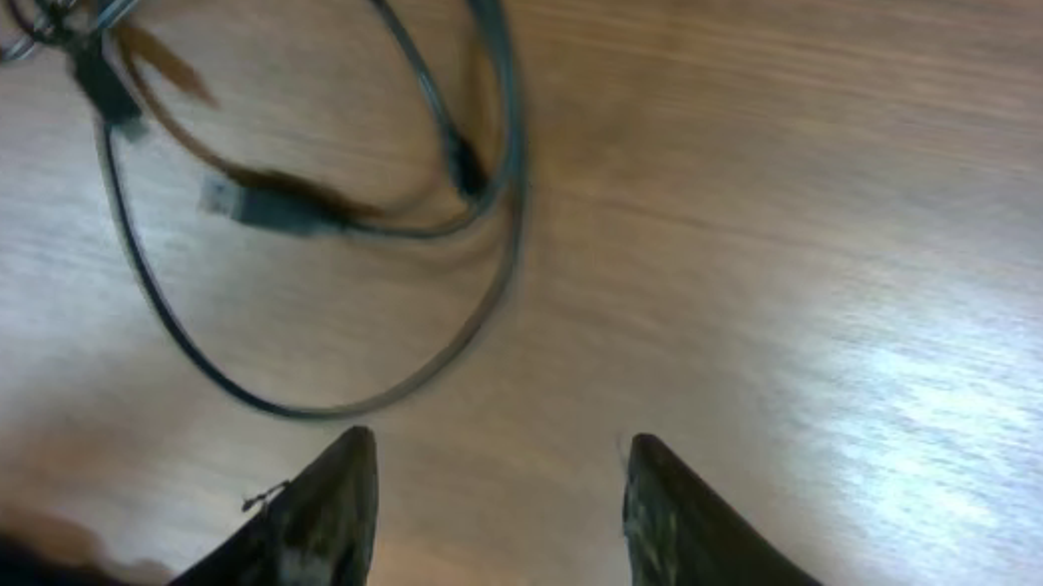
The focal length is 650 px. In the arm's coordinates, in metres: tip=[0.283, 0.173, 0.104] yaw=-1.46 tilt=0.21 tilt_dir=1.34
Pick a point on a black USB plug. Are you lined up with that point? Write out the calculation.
Black USB plug: pixel (266, 200)
Going straight down, the gripper lands at: (581, 212)
Error right in the image ~ -0.105 m
Error up in the image ~ -0.002 m
Image right, in the arm's axes = (cos(yaw), sin(yaw)) = (cos(-1.46), sin(-1.46)) = (0.111, -0.994)
Image up, in the arm's axes = (-sin(yaw), cos(yaw)) = (0.994, 0.111)
Move = error right * image right + error up * image up = -0.105 * (0.111, -0.994) + (-0.002) * (0.994, 0.111) = (-0.014, 0.104) m
New position = tip + move = (0.283, 0.173) + (-0.014, 0.104) = (0.269, 0.277) m
Length of the move = sqrt((-0.014)**2 + 0.104**2) = 0.105 m
Lined up (within 0.02 m)? 0.105 >= 0.02, so no
